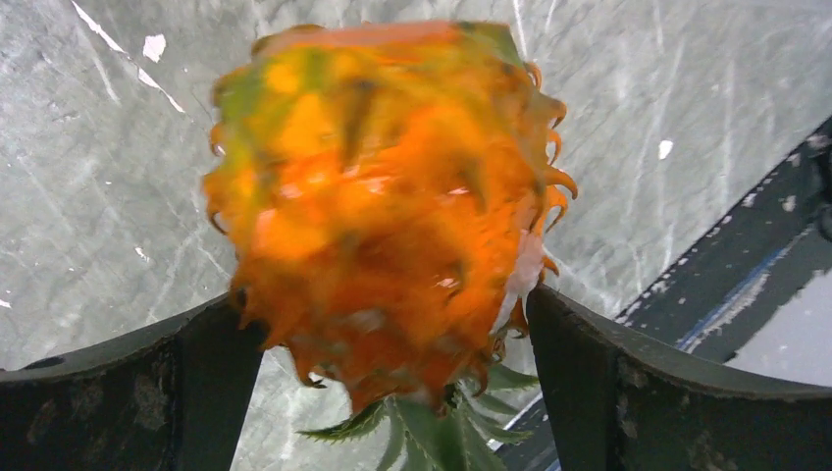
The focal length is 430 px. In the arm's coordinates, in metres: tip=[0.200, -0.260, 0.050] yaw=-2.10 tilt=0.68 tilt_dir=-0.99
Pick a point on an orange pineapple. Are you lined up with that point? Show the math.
Orange pineapple: at (383, 193)
Spot straight below the gripper: (397, 287)
Error right in the picture ≈ -0.018 m
Error up in the picture ≈ 0.043 m
Picture right, in the arm's axes = (cos(yaw), sin(yaw)) = (cos(-2.10), sin(-2.10)) = (-0.505, -0.863)
Picture up, in the arm's axes = (-sin(yaw), cos(yaw)) = (0.863, -0.505)
Move = error right · picture right + error up · picture up = -0.018 · (-0.505, -0.863) + 0.043 · (0.863, -0.505) = (0.046, -0.006) m
New position = tip + move = (0.200, -0.260) + (0.046, -0.006) = (0.246, -0.266) m
Distance to move = √(0.046² + (-0.006)²) = 0.046 m
Lined up (within 0.02 m)? 0.046 ≥ 0.02, so no
